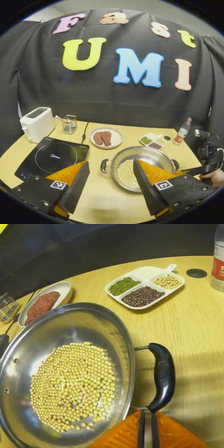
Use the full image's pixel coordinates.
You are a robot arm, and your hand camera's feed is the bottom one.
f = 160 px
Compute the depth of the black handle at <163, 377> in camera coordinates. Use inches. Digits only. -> 5.0
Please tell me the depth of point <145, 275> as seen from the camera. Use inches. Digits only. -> 14.0
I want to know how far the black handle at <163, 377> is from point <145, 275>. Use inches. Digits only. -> 12.5
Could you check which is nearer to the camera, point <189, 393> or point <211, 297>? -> point <189, 393>
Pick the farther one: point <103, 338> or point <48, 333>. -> point <48, 333>
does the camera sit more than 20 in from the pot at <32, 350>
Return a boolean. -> False
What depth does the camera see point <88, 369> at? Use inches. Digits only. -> 9.4
